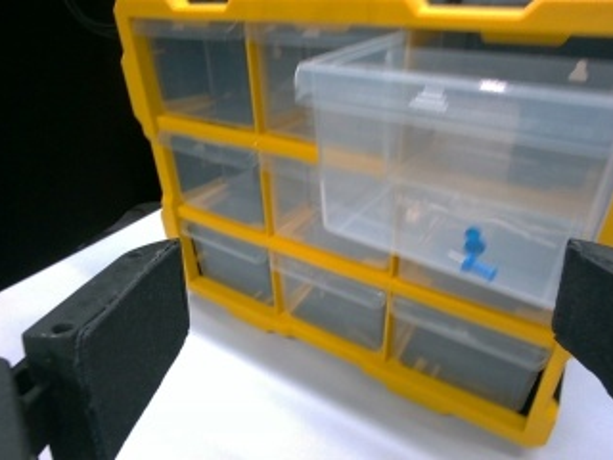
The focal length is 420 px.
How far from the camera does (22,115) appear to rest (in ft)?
4.090

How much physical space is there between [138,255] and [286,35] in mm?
226

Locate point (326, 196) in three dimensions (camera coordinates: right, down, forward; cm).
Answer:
(1.0, -1.6, 19.7)

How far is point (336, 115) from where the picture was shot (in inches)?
6.71

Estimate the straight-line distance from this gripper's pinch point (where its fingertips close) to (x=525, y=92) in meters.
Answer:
0.069

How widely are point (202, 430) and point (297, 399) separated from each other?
0.083 metres

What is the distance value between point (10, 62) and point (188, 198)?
1110mm

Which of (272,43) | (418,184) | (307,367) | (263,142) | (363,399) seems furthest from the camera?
(307,367)

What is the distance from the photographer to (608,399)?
34.4cm

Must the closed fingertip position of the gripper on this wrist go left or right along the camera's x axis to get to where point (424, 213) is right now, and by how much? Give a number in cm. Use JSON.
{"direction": "right", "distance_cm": 3.3}

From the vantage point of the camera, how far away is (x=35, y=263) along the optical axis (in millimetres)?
1435

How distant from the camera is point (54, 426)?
66 mm

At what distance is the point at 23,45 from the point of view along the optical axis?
120.2 centimetres

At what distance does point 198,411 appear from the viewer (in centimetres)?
36.7

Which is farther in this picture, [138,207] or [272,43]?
[138,207]

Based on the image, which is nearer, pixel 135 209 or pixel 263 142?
pixel 263 142

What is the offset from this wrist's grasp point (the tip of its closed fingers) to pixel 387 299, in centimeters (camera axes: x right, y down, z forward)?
(4.9, 4.7, 21.6)

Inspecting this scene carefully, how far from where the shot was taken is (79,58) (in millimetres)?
1322

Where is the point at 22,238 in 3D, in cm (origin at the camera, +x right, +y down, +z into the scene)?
(-89.7, 2.7, 136.3)

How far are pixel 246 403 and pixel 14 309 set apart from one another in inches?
12.51

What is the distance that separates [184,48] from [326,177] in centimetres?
22.3

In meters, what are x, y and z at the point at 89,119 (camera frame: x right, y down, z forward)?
(-0.711, -0.362, 1.405)

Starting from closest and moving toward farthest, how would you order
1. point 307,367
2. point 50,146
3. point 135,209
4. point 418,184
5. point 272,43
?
1. point 418,184
2. point 272,43
3. point 307,367
4. point 50,146
5. point 135,209

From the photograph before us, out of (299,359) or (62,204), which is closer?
(299,359)

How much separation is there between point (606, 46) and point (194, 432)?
1.247 feet

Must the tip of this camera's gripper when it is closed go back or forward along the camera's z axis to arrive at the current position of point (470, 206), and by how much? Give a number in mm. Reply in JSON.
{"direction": "forward", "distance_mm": 43}

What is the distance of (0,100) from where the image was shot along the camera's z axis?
3.923 feet
